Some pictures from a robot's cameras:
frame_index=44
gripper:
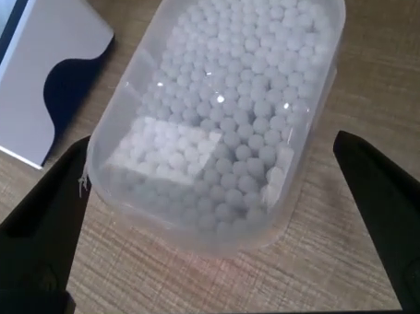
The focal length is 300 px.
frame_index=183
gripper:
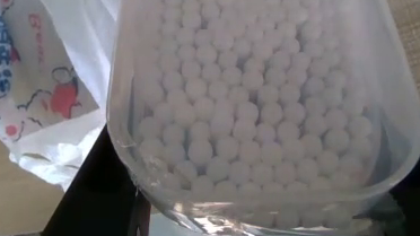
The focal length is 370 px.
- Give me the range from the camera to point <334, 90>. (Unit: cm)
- About 8.8 cm
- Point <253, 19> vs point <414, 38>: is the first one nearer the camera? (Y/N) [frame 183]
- Y
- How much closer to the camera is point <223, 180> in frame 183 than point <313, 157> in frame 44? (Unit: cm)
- 7.8 cm
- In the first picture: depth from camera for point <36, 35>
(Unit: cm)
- About 16.7 cm
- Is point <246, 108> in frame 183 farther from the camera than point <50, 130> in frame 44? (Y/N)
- N
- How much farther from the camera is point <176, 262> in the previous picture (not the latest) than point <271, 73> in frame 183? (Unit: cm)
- 6.9 cm
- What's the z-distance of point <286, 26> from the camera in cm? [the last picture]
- About 9.6 cm
